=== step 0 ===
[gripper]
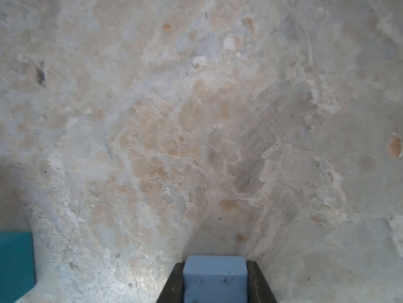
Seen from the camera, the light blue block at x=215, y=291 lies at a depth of 7.8 centimeters.
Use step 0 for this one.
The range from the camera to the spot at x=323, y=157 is 9.0 centimeters.
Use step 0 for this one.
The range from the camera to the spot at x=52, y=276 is 10.5 centimeters.
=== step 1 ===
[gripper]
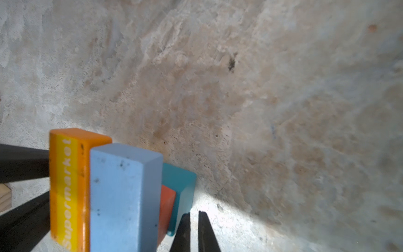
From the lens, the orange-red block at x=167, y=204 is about 8.4 centimeters away.
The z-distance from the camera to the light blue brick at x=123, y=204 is 6.4 centimeters.
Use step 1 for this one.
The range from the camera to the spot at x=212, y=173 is 11.2 centimeters.
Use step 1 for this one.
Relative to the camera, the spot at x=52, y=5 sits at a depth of 15.3 centimeters.
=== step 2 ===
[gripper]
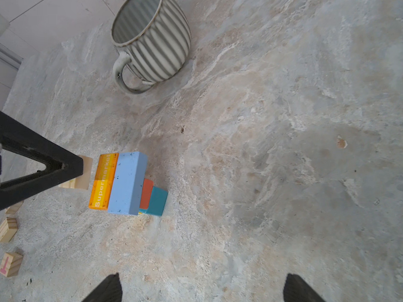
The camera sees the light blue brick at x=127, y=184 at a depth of 20.0 centimeters.
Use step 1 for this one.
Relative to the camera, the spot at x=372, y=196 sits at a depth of 8.5 centimeters.
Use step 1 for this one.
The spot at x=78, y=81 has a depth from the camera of 15.0 centimeters.
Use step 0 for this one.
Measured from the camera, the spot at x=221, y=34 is 9.5 centimeters away.
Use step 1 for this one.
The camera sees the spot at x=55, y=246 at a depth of 18.5 centimeters.
